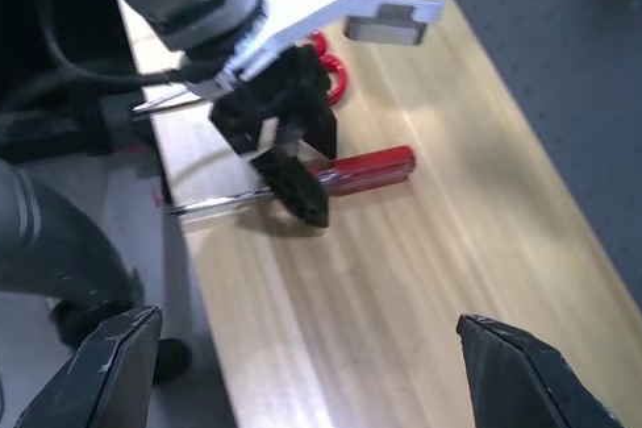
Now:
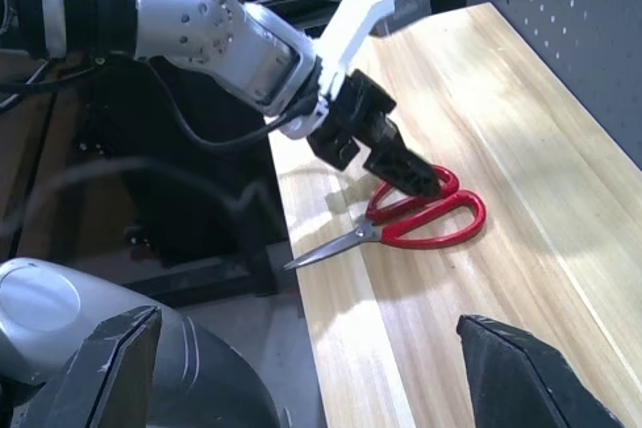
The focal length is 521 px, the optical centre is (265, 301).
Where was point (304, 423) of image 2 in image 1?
[150, 286]
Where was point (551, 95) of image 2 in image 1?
out of view
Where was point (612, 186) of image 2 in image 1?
[448, 43]
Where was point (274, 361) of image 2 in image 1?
[114, 225]
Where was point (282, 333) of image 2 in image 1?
[121, 196]
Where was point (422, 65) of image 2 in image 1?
out of view
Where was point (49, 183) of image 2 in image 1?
out of view
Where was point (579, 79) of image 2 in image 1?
out of view
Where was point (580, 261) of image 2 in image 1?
[419, 115]
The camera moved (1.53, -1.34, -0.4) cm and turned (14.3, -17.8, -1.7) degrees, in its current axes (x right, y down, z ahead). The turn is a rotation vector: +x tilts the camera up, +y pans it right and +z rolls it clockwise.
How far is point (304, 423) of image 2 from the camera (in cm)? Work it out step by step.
Match in image 1: (150, 286)
Lens distortion: small
With the camera's turn undone = (150, 286) rotated by (-14.3, 17.8, 1.7) degrees = (312, 417)
Parallax in x = 312 − 304 = 8 px, too small to triangulate
Estimated depth ≈ 97.2 cm
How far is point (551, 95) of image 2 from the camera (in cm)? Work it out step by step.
Match in image 1: out of view, so can't triangulate
Estimated depth ≈ 48.8 cm
